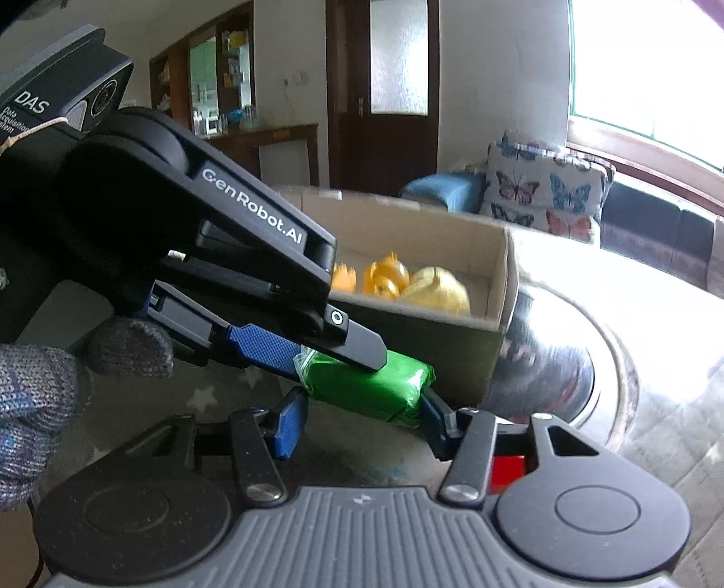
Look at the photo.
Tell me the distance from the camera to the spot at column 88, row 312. Roughly 8 centimeters from the viewpoint.
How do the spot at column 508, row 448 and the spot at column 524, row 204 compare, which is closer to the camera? The spot at column 508, row 448 is closest.
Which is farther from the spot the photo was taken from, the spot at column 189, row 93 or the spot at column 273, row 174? Probably the spot at column 189, row 93.
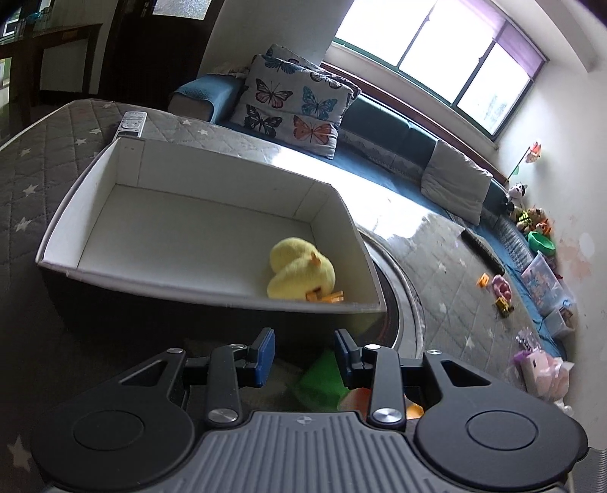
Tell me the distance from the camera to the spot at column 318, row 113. Roughly 141 centimeters from the viewpoint.
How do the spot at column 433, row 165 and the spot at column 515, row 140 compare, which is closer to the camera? The spot at column 433, row 165 is closest.
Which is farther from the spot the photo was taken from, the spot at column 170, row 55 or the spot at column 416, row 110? Probably the spot at column 416, row 110.
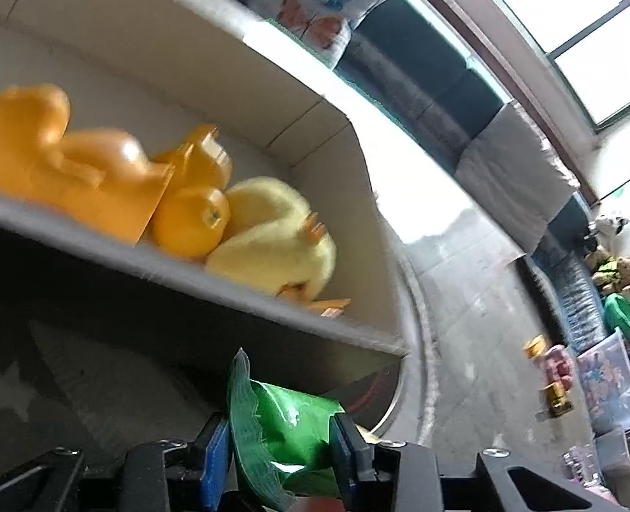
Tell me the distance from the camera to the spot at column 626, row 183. Roughly 235 centimeters from the viewpoint.
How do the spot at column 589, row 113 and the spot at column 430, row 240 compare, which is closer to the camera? The spot at column 430, row 240 is closest.
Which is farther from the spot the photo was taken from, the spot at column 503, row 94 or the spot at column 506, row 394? Probably the spot at column 503, row 94.
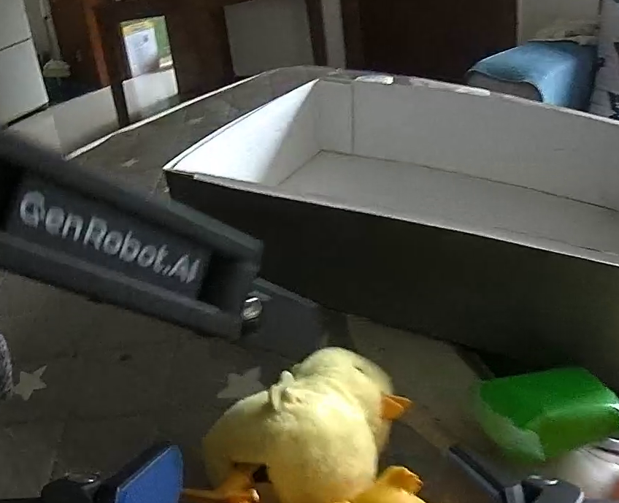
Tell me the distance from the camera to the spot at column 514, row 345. Roughly 24 centimeters from the viewpoint.
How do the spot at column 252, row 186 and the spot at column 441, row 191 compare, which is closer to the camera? The spot at column 252, row 186 is closest.
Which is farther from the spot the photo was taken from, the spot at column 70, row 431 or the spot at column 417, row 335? Probably the spot at column 417, row 335.
